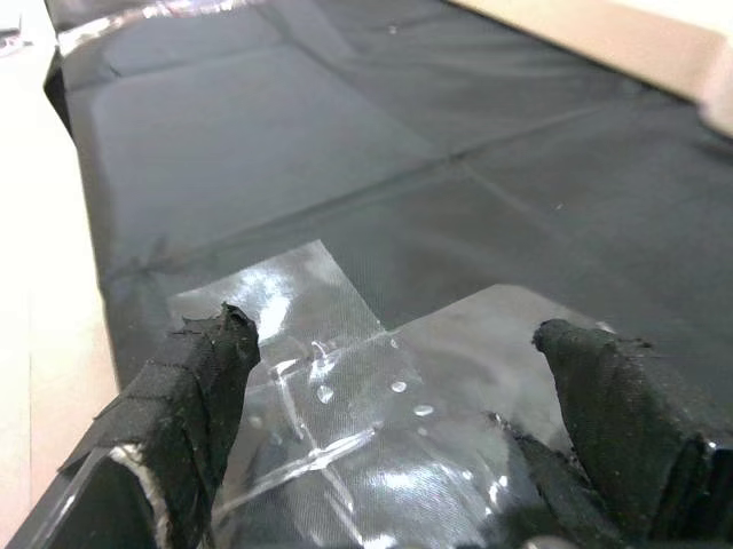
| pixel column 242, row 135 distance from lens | 24.2 centimeters |
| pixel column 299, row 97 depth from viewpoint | 27.2 centimeters |
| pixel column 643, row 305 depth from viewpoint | 14.7 centimeters |
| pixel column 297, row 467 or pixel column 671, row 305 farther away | Pixel column 671, row 305 |
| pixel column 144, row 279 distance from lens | 16.8 centimeters |
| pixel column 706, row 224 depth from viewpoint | 17.4 centimeters |
